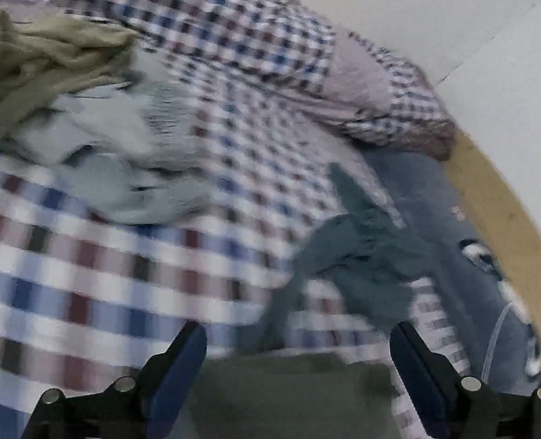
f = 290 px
### Determine whether the blue pillow located at (x=454, y=225) is located at a distance greater than 44 cm from the camera. (yes/no)
Yes.

### Is the crumpled teal garment located at (x=362, y=258) nearer the camera than pixel (x=173, y=266) is? (yes/no)
No.

### From the viewpoint of this shot, is pixel (x=210, y=207) under 10 cm away? (yes/no)
No.

### how far away is pixel (x=172, y=110) from the camera in this shot
30.2 cm.

### Does pixel (x=278, y=65) sit beyond the 100 cm mark from the camera? (yes/no)
No.

### Between pixel (x=402, y=309) and pixel (x=242, y=347), which is at greater depth?
Pixel (x=402, y=309).

### Pixel (x=381, y=436) is how far from the camera?
20.8 cm.

